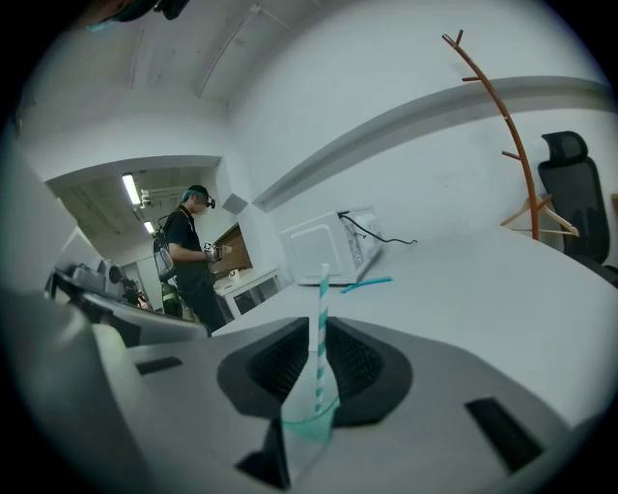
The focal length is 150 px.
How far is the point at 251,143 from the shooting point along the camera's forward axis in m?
1.239

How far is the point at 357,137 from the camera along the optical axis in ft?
2.558

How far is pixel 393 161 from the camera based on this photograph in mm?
731

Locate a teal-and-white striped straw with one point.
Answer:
(321, 317)

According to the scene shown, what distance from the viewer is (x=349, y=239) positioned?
0.451 metres

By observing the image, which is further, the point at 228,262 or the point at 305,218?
the point at 228,262

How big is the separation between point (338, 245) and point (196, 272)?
3.756ft

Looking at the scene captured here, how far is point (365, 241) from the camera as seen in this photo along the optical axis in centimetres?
53.4

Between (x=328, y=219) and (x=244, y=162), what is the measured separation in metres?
1.467

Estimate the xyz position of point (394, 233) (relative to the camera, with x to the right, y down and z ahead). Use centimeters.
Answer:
(51.4, -7.0, 83.9)

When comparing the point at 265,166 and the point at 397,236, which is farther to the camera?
the point at 265,166

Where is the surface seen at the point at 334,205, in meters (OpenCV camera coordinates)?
(0.167, -0.300, 1.056)

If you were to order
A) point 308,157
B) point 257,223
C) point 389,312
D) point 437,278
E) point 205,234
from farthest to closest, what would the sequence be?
1. point 205,234
2. point 257,223
3. point 308,157
4. point 437,278
5. point 389,312

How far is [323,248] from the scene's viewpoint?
0.481m

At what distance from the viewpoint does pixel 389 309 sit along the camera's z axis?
293 mm

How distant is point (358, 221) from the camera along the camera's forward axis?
20.64 inches

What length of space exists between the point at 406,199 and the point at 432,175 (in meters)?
0.204

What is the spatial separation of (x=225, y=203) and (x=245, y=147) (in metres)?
0.658

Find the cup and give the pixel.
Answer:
[311, 413]
